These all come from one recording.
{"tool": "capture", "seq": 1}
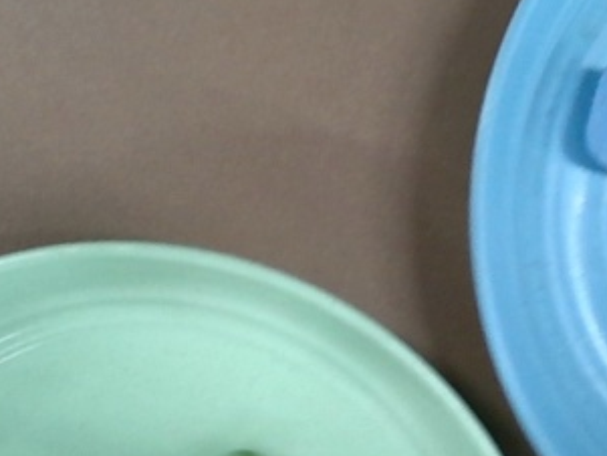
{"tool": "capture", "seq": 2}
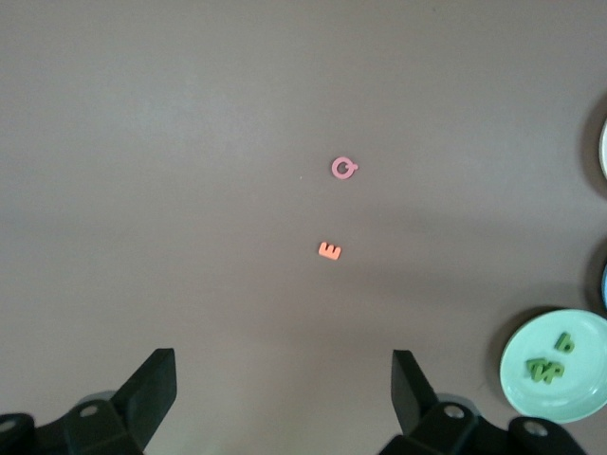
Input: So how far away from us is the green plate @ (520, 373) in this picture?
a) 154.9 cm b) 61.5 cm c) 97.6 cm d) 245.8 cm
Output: b
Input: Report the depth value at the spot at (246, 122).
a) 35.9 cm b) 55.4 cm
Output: b
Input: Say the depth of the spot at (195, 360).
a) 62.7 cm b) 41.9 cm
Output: a
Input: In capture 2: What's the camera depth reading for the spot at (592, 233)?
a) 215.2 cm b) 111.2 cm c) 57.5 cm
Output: c
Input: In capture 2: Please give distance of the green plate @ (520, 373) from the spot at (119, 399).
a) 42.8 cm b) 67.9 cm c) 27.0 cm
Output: b
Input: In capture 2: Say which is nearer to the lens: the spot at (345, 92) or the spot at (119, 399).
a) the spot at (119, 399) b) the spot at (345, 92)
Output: a
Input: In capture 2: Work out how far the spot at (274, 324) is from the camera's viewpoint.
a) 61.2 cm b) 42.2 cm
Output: a
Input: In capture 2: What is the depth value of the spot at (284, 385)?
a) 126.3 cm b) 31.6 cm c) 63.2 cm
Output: c
